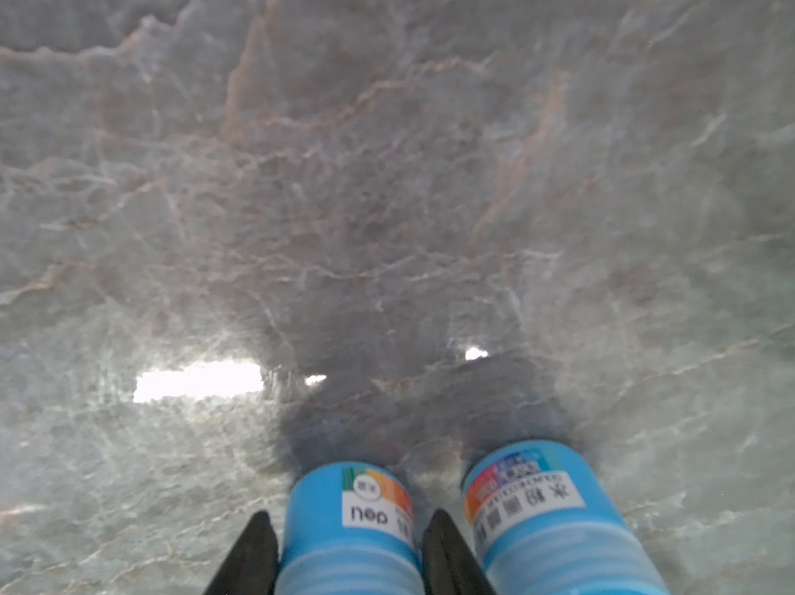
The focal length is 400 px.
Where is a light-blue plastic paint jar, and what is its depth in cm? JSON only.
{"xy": [349, 580], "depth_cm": 7.4}
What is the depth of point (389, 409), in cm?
9.9
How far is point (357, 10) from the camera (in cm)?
6.4
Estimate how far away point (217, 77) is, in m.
0.068
